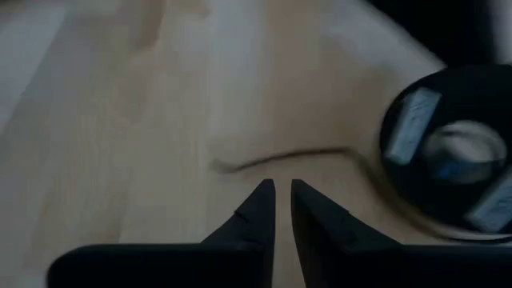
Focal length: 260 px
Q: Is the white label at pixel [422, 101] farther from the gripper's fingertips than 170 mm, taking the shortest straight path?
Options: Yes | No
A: No
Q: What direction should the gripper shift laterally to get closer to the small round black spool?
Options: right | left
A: right
